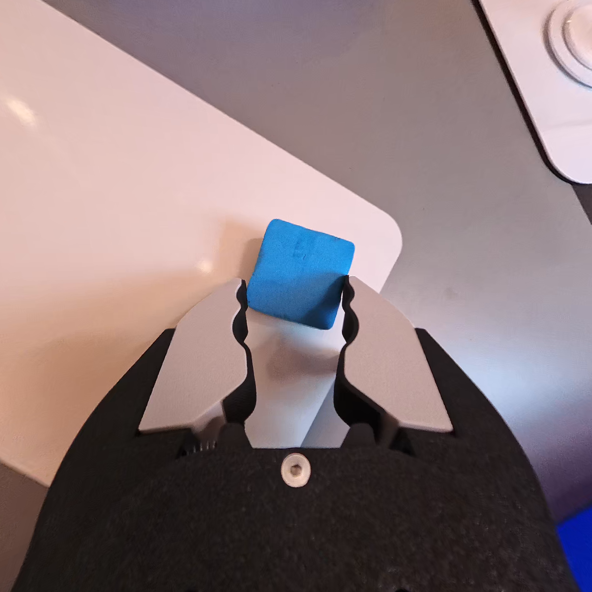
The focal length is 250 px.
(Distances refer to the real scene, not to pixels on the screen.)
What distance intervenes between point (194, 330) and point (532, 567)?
96mm

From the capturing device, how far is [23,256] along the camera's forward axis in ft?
0.460

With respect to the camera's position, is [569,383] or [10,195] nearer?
[10,195]

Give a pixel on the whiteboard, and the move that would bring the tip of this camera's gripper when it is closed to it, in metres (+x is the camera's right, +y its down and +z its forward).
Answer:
[128,192], offset (-0.103, -0.055, 0.008)

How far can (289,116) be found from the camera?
174mm

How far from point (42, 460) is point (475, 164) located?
0.328 meters

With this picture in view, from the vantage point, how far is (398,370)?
0.247ft

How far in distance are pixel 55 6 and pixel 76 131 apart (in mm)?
93

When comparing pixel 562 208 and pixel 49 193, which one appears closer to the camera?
pixel 49 193

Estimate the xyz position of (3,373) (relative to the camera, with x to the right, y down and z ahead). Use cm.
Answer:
(-15.5, 4.1, 13.1)

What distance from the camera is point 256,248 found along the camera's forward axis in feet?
0.517

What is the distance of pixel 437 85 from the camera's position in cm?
19.3

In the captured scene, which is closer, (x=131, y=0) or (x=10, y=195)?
(x=10, y=195)

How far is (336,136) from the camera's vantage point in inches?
6.95

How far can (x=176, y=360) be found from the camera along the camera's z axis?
0.078 meters

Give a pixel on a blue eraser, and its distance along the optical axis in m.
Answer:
(301, 273), 0.130 m

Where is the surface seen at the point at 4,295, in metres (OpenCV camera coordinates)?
(-0.160, 0.000, 0.136)

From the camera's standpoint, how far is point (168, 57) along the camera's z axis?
0.169 m

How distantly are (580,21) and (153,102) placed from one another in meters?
0.344
